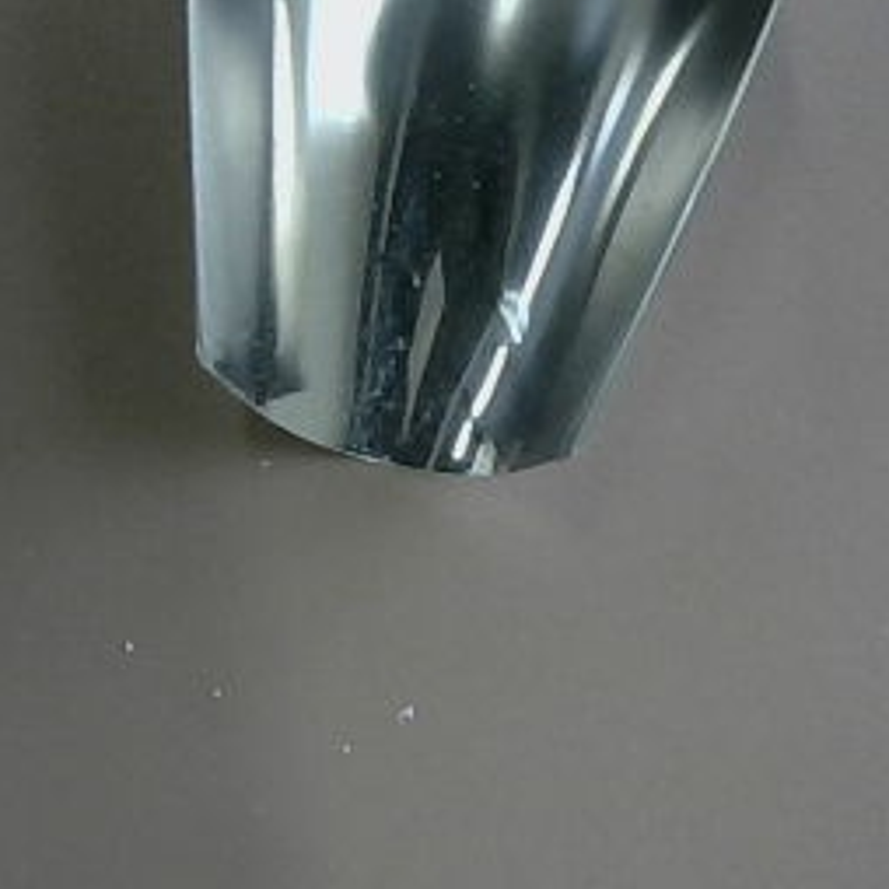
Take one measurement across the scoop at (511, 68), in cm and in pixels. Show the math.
Actual span ≈ 9.3 cm
Opposite edges: (190, 68), (750, 68)
Span in pixels = 750 - 190 = 560 px
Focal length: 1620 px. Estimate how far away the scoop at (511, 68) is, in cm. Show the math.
Distance = focal length × actual span / span in pixels = 1620 × 9.3 / 560 = 26.9 cm
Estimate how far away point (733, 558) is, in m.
0.303
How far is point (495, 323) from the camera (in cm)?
28.1
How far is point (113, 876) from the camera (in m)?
0.308
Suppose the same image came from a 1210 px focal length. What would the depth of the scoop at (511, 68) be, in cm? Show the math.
Distance = focal length × actual span / span in pixels = 1210 × 9.3 / 560 = 20.1 cm
